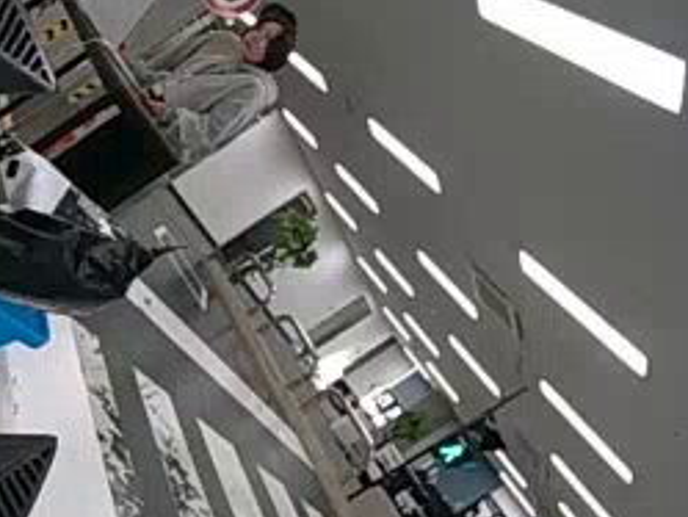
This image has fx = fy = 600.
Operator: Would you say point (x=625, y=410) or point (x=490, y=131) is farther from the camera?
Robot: Point (x=625, y=410).
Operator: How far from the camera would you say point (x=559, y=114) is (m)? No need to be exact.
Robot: About 3.4 m.
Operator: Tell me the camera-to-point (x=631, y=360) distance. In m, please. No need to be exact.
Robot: About 4.3 m.
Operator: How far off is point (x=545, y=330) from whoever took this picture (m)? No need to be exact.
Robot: About 5.6 m.
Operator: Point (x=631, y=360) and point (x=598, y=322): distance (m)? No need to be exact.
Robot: About 0.3 m.
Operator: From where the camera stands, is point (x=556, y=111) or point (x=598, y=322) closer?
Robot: Point (x=556, y=111).
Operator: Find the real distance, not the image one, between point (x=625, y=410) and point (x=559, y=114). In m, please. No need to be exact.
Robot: About 2.9 m.
